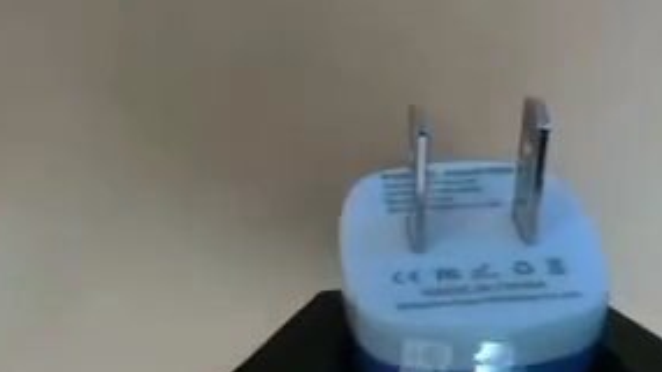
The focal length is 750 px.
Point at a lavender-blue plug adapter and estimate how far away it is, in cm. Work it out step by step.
Pixel: (475, 317)
Opposite edges: (351, 324), (604, 289)
Apparent size = sqrt((604 - 351)**2 + (324 - 289)**2) = 255 px
True size ~ 2.8 cm
Depth = focal length * true size / apparent size = 750 * 2.8 / 255 = 8.2 cm
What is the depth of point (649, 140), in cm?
12.6
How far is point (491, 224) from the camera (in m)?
0.09
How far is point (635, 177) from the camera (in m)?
0.13
